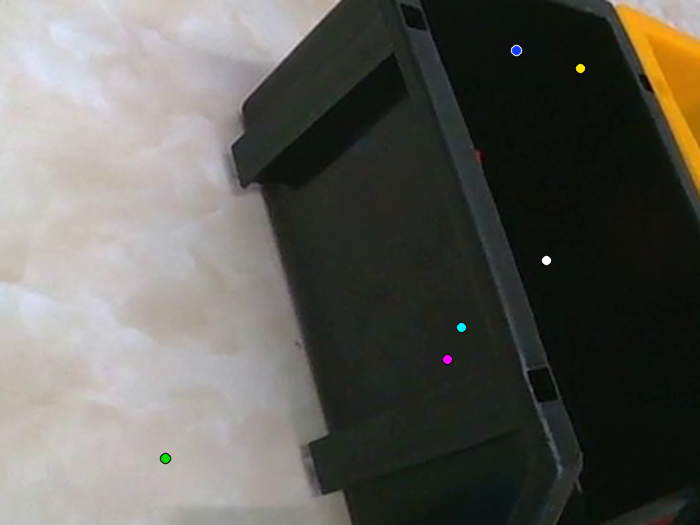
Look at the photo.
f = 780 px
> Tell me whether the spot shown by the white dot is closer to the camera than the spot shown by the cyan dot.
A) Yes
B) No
B
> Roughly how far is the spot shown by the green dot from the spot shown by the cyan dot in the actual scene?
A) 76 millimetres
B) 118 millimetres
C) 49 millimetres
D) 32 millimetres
A
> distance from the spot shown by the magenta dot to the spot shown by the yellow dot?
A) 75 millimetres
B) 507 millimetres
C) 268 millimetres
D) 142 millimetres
D
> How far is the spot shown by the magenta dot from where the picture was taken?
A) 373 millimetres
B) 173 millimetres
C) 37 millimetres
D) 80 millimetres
B
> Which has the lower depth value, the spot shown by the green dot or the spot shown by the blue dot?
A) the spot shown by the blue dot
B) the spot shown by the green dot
B
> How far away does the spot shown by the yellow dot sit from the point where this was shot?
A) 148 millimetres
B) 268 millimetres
B
